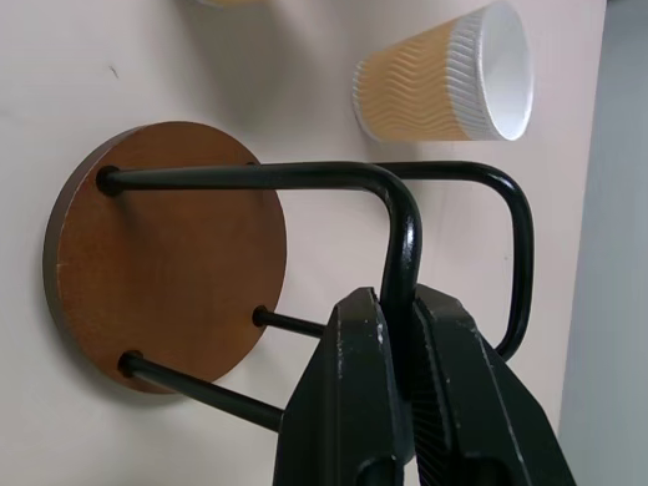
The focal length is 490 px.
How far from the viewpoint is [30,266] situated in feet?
0.533

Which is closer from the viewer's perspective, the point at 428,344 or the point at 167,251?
the point at 428,344

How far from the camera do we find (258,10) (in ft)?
0.767

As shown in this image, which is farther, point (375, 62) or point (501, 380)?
point (375, 62)

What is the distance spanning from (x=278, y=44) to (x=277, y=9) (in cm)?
1.7

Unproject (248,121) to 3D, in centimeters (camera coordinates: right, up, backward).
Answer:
(-3.5, 5.6, -22.9)

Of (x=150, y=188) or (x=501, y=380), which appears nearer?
(x=501, y=380)

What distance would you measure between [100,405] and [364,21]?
0.804ft

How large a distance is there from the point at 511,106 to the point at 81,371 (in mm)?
246

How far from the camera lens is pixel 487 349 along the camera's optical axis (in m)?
0.073

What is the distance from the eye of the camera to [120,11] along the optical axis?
187mm

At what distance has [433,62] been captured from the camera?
24.5 centimetres

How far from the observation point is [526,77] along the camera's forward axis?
0.902 ft

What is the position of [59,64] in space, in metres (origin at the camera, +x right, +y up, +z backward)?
(-0.090, 0.061, -0.170)

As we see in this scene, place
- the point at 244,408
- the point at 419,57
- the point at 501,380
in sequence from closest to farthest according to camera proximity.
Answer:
the point at 501,380, the point at 244,408, the point at 419,57

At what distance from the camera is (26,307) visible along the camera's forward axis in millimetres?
162

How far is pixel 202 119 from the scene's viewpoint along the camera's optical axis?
211mm

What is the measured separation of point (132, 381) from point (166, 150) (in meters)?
0.086

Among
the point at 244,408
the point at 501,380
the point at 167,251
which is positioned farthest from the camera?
the point at 167,251

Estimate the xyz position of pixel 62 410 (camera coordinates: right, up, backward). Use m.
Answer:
(-0.090, -0.058, -0.170)

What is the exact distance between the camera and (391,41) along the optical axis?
0.312m

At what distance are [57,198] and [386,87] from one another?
0.173 metres

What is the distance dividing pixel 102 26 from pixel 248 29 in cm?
6.9
